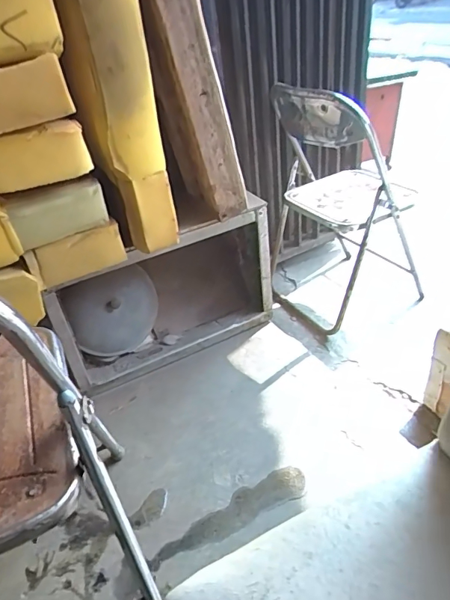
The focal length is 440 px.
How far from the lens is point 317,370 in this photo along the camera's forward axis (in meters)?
1.256

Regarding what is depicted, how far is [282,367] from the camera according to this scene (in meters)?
1.261

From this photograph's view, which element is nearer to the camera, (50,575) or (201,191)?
(50,575)

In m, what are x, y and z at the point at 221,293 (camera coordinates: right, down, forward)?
(-0.011, -0.020, 1.403)

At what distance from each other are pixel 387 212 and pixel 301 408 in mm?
709

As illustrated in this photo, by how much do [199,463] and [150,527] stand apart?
176mm

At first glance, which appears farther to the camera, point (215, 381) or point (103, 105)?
point (215, 381)

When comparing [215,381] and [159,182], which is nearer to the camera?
[159,182]

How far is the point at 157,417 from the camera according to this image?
1153mm

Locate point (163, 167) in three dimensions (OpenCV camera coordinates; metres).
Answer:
(-0.134, -0.287, 0.955)

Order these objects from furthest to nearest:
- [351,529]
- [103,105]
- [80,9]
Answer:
[103,105]
[80,9]
[351,529]

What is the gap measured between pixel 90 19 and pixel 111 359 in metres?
0.843

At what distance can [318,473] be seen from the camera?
38.81 inches

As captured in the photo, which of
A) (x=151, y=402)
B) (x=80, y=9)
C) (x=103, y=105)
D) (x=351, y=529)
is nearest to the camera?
(x=351, y=529)

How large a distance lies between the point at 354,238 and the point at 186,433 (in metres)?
1.292

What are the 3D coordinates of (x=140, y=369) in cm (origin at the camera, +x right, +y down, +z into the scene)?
(-24.7, 20.3, 127.6)

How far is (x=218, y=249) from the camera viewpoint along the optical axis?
136.3 centimetres

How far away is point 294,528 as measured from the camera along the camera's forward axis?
592 millimetres

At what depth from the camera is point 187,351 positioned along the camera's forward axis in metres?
1.322

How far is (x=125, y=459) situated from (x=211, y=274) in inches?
24.03

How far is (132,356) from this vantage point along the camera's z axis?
4.286 ft

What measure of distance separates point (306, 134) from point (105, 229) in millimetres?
762

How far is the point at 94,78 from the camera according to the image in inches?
31.63
